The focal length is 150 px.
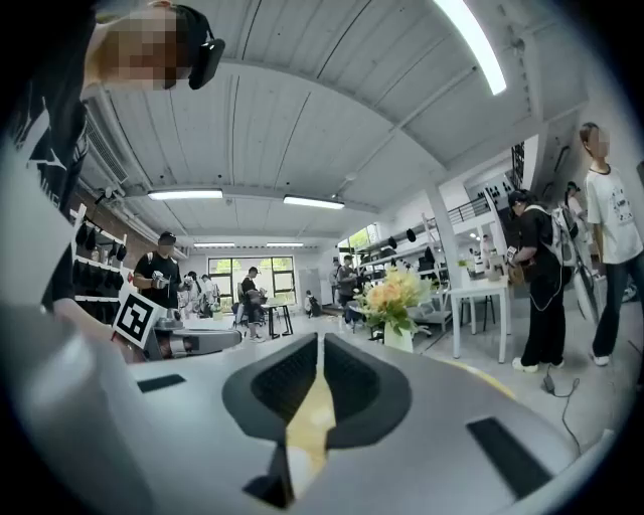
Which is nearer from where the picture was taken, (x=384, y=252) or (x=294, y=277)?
(x=384, y=252)

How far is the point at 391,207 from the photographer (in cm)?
338.3

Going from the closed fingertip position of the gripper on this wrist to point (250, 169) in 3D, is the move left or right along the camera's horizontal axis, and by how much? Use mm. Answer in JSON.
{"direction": "left", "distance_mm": 1167}

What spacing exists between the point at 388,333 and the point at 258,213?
3692mm

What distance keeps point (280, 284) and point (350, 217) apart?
303.0 centimetres

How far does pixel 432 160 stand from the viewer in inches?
76.79

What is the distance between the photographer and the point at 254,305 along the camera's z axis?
3094 mm

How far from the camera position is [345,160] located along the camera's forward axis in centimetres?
215.1

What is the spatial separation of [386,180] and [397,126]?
1437mm

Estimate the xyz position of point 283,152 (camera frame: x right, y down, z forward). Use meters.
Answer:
(-0.589, -1.521, 1.855)

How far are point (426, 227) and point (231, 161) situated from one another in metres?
3.20

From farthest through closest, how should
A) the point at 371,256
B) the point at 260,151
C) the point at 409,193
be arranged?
the point at 371,256 → the point at 409,193 → the point at 260,151

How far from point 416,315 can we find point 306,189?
9.455 feet

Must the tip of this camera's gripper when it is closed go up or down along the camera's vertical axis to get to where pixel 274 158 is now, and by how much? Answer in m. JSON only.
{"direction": "up", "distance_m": 1.539}

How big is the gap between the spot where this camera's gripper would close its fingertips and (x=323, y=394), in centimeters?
38.9

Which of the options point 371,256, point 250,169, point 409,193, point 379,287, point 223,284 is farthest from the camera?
point 223,284

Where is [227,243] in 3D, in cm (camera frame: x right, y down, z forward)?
(-282.2, -43.7, 396.5)

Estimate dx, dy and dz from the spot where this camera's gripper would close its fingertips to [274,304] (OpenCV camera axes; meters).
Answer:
(-1.084, 0.932, 3.003)

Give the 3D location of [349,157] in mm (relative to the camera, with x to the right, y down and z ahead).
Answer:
(393, -1592, 2093)

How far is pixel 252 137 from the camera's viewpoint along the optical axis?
1.51 meters

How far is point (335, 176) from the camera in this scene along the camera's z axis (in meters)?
2.51

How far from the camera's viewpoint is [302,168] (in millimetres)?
2216

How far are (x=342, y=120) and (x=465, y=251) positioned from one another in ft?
26.53

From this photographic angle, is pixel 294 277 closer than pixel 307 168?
No

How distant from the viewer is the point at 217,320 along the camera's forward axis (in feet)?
4.11

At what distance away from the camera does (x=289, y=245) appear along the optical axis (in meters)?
4.92

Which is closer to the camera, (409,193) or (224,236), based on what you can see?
(409,193)
